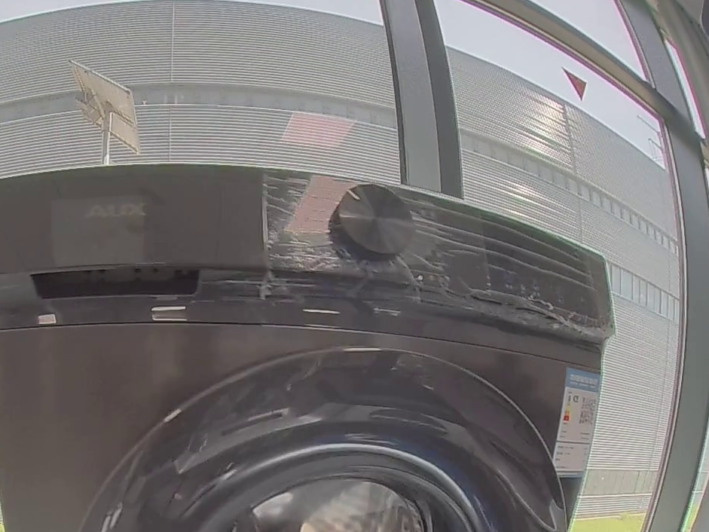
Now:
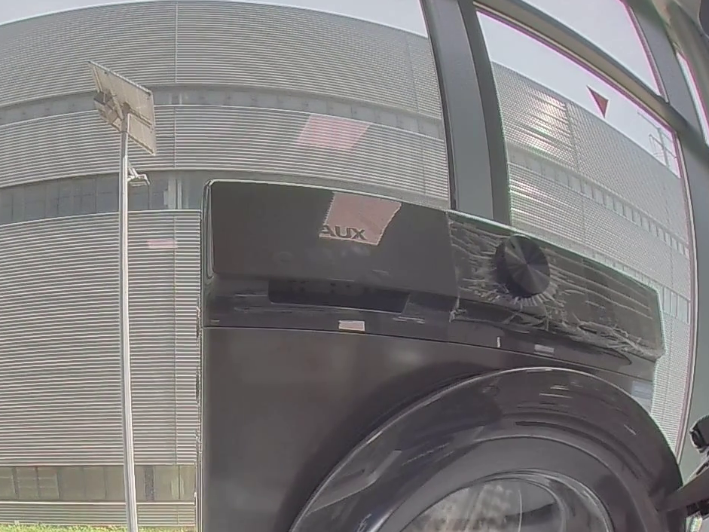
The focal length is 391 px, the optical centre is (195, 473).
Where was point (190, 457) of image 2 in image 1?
hidden
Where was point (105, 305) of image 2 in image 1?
hidden
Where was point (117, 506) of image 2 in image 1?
hidden
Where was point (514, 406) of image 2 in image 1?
[363, 396]
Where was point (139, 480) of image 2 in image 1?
hidden
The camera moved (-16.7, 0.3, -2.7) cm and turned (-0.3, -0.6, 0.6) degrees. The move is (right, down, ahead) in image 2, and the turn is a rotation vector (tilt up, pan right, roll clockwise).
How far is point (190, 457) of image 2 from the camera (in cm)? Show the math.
Match in image 1: hidden, so can't triangulate
Depth ≈ 101.1 cm
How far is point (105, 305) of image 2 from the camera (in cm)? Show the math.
Match in image 1: hidden, so can't triangulate
Depth ≈ 90.1 cm
